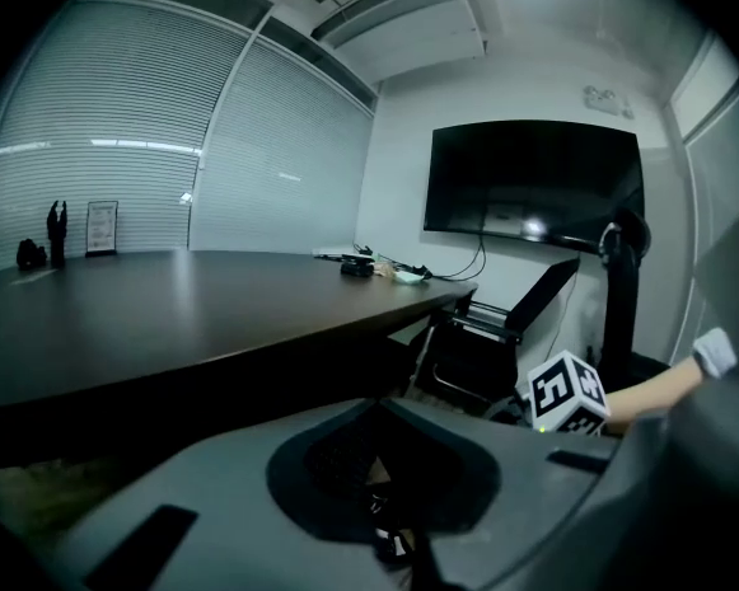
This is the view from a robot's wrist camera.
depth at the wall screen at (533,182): 74.4 cm
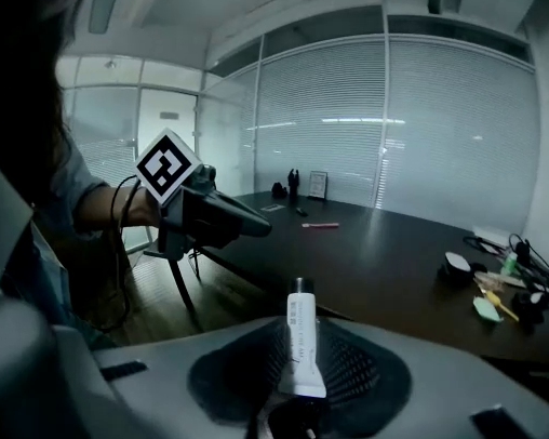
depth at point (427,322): 19.2 cm
